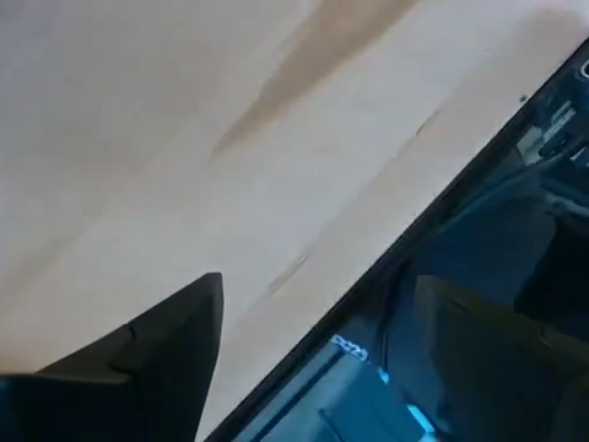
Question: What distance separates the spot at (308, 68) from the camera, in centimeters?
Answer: 15.4 cm.

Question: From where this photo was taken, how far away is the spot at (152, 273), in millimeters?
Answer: Maybe 160 mm.

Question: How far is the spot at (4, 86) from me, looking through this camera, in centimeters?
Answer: I'd estimate 10.6 cm.

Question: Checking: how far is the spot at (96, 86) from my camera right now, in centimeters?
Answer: Estimated at 11.8 cm.

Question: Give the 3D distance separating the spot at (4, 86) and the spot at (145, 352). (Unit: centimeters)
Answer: The distance is about 9.1 cm.

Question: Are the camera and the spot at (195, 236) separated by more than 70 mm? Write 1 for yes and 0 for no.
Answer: 1

